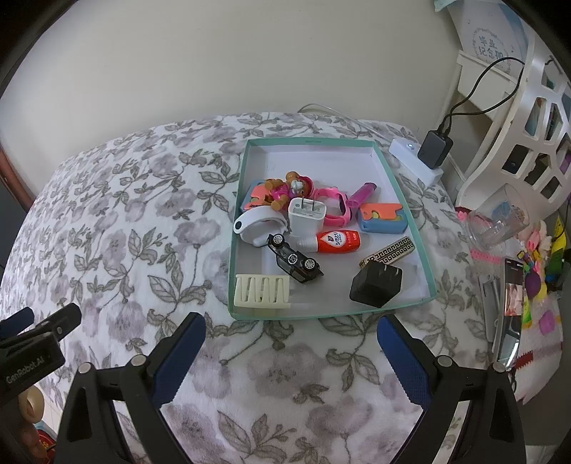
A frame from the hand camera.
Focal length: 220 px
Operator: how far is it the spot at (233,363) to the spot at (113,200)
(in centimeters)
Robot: 38.4 cm
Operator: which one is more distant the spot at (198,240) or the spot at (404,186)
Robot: the spot at (404,186)
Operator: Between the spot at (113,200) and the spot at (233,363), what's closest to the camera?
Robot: the spot at (233,363)
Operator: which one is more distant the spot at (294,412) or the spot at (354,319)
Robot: the spot at (354,319)
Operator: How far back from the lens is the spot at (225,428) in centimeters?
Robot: 16.5 cm
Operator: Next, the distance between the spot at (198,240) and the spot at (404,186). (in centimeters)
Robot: 34.0 cm
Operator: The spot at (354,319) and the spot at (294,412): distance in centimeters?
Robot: 11.9 cm
